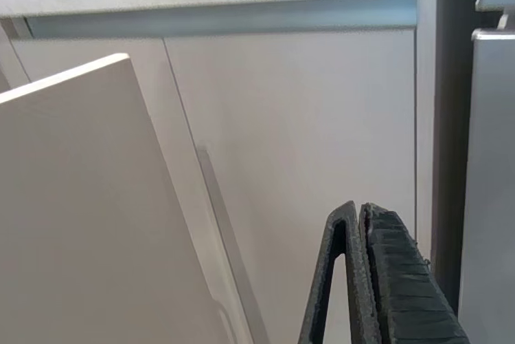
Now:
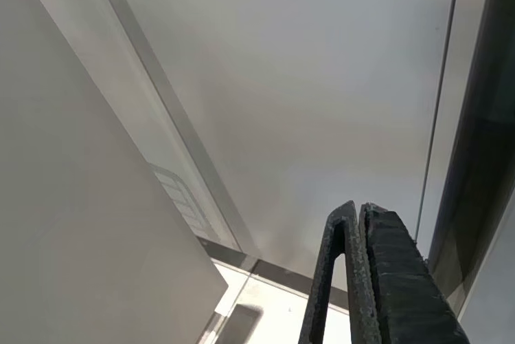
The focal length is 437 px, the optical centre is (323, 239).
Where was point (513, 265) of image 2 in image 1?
[472, 335]
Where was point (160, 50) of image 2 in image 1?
[228, 203]
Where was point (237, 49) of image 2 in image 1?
[280, 199]
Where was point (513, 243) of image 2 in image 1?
[467, 313]
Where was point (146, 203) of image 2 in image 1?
[197, 318]
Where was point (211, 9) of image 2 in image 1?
[266, 175]
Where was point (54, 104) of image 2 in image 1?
[155, 231]
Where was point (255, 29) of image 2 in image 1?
[292, 186]
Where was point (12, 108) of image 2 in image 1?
[132, 228]
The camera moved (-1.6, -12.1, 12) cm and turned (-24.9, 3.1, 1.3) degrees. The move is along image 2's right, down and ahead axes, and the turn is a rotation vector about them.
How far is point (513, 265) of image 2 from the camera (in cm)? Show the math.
In image 1: (472, 335)
Lens distortion: small
With the camera's turn undone = (472, 335) rotated by (24.9, -3.1, -1.3) degrees = (446, 139)
Parallax in y = 139 − 265 = -126 px
Pixels from centre = 139 − 239 = -100 px
Depth = (focal length × move down − pixels from centre × move ahead) ÷ parallax = (437 × (-12.1) − (-100) × 12) ÷ (-126) = (-5287.7 − (-1200)) ÷ (-126) = -4087.7 ÷ (-126) = 32.4 cm
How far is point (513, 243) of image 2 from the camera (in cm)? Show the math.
In image 1: (467, 313)
Lens distortion: small
With the camera's turn undone = (467, 313) rotated by (24.9, -3.1, -1.3) degrees = (443, 117)
Parallax in y = 117 − 243 = -126 px
Pixels from centre = 117 − 239 = -122 px
Depth = (focal length × move down − pixels from centre × move ahead) ÷ parallax = (437 × (-12.1) − (-122) × 12) ÷ (-126) = (-5287.7 − (-1464)) ÷ (-126) = -3823.7 ÷ (-126) = 30.3 cm
